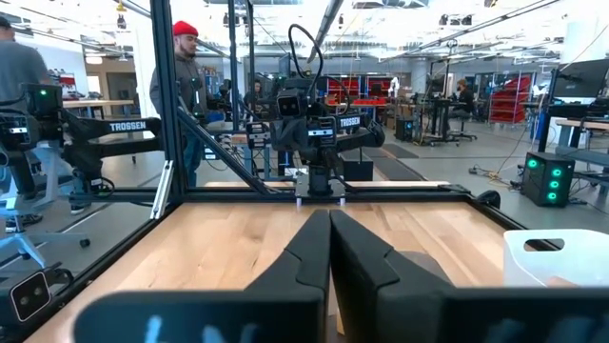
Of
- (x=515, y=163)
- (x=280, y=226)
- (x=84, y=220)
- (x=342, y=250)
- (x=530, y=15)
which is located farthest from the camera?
(x=530, y=15)

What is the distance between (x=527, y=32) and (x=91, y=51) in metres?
7.146

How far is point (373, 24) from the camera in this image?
511.1cm

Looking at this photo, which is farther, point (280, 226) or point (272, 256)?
point (280, 226)

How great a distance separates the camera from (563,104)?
355.2 cm

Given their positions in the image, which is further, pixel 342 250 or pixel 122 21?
pixel 122 21

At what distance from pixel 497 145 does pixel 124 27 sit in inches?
248.37

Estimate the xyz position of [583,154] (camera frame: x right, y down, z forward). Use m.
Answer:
(3.002, -0.184, 3.286)

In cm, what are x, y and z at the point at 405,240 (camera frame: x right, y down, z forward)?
(18.7, 12.7, 57.2)

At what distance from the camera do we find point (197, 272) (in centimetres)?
47.1

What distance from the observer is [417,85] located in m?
5.550

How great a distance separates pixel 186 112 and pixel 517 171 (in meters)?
4.530

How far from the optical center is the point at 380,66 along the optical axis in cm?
536.3

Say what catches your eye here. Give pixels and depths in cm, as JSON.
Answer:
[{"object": "table", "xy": [209, 243], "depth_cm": 56.7}]

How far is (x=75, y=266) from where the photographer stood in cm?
193.5

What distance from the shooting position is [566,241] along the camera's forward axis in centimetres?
42.8

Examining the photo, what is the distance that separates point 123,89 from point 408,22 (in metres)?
4.904

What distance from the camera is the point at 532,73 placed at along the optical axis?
5.115 meters
